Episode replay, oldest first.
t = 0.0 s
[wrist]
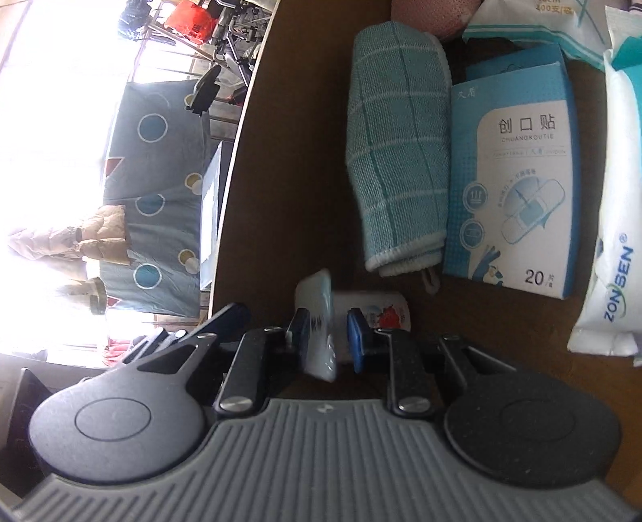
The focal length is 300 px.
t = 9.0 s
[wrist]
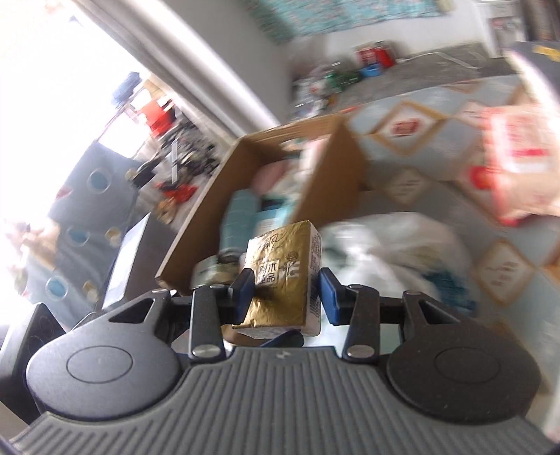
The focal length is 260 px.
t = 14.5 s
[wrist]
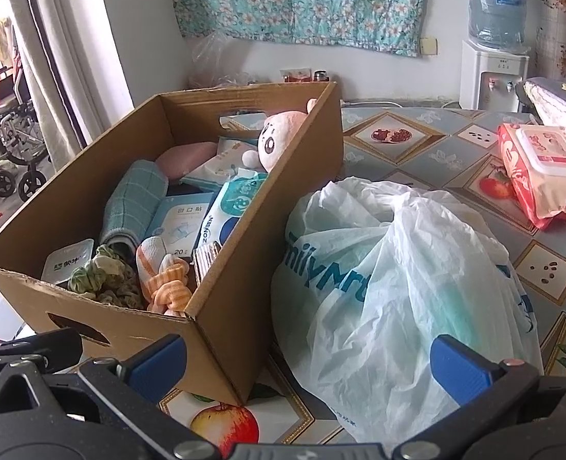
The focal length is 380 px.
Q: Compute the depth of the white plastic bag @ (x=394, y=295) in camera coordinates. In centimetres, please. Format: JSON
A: {"result_cm": 24.1}
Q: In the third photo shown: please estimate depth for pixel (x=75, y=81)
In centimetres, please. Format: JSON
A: {"result_cm": 151.4}
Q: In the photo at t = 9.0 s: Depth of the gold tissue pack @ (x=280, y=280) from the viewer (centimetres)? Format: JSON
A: {"result_cm": 13.4}
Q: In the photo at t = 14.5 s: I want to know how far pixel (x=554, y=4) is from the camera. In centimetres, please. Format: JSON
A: {"result_cm": 119.8}
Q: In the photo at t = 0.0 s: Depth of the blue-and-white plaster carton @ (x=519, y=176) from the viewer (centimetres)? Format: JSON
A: {"result_cm": 12.8}
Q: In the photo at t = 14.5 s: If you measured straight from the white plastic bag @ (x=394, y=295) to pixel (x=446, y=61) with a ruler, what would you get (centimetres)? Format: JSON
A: {"result_cm": 186.2}
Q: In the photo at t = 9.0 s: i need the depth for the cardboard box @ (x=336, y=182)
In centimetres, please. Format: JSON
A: {"result_cm": 40.4}
